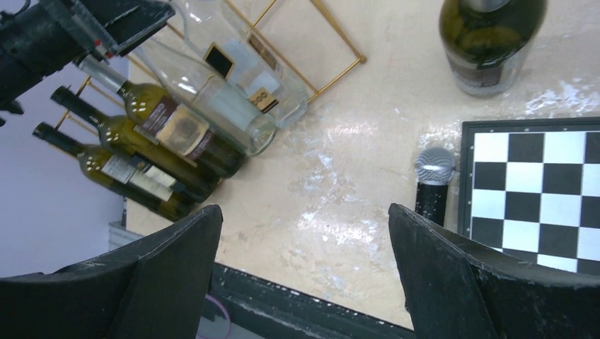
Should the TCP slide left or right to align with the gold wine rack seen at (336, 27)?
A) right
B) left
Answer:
A
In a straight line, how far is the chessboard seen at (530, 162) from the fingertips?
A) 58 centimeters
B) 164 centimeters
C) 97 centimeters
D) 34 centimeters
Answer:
D
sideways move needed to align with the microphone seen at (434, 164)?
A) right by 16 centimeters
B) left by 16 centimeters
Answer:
A
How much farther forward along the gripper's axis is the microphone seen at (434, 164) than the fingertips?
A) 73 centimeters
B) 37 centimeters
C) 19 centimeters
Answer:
C
